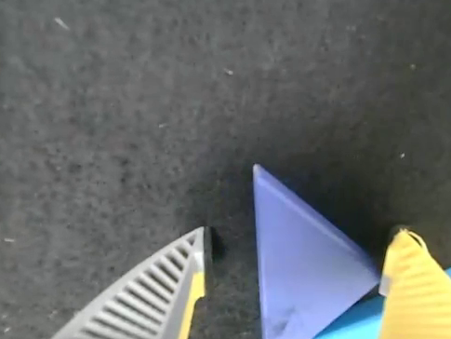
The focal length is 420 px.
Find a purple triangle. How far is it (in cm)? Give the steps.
Pixel: (302, 279)
Edge pixels: (257, 268), (371, 262)
Size in pixels = sqrt((371 - 257)^2 + (268 - 262)^2) = 114 px
Physical size ≈ 3.1 cm
Depth = focal length * physical size / size in pixels = 420 * 3.1 / 114 = 11.4 cm
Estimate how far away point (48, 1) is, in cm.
8.9
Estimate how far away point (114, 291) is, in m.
0.10
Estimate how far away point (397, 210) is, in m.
0.11
